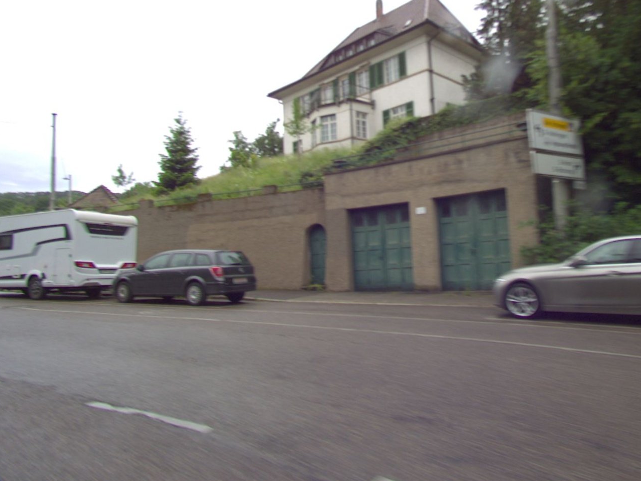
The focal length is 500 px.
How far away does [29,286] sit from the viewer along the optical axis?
677 inches

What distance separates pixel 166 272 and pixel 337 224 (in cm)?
568

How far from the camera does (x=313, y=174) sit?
19.1m

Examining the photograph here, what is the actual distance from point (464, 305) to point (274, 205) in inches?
372

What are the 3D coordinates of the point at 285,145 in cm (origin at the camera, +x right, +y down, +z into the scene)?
(-258, -688, 3774)

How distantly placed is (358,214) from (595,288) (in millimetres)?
10532

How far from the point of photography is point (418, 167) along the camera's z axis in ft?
49.7

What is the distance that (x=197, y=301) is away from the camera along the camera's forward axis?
1346 centimetres

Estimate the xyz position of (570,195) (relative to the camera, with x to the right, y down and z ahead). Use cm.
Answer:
(648, -113, 1234)

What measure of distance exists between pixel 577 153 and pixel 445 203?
13.2 ft

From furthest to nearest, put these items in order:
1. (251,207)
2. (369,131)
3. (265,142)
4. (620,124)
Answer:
1. (265,142)
2. (369,131)
3. (251,207)
4. (620,124)

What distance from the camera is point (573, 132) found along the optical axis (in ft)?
40.3

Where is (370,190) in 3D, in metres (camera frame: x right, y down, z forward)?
(1.64, -1.61, 16.29)

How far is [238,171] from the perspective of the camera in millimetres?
26899

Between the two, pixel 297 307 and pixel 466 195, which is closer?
pixel 297 307

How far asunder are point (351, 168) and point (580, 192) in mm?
9093

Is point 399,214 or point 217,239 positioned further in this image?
point 217,239

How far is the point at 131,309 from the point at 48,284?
16.1 feet

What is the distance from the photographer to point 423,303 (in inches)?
468

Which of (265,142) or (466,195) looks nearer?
(466,195)

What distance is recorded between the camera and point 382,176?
16.0 metres

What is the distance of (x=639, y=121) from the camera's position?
1182cm

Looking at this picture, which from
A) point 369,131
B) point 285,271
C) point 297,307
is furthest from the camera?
point 369,131
